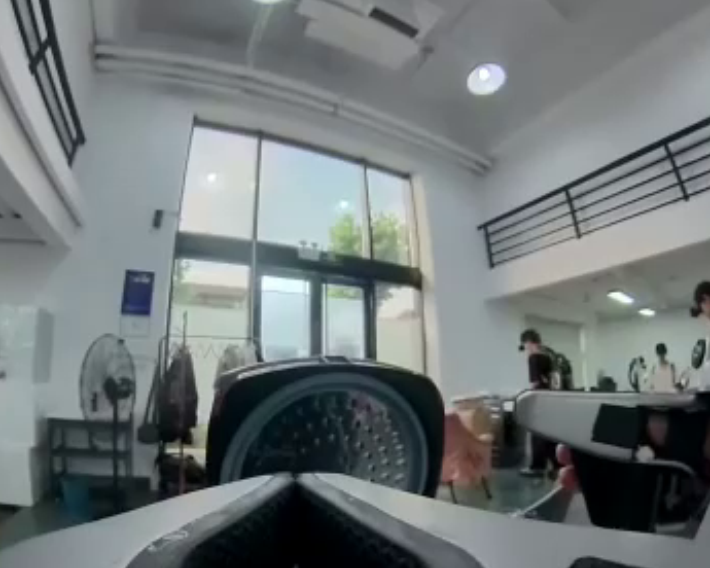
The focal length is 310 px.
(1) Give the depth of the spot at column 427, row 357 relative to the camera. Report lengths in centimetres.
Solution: 457.6
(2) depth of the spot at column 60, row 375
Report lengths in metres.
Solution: 1.970
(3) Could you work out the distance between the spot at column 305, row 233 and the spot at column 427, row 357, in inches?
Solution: 97.8
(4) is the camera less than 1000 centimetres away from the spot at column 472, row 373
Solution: Yes
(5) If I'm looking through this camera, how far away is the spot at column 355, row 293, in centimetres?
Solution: 426.7
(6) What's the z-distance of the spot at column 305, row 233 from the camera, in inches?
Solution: 160.7
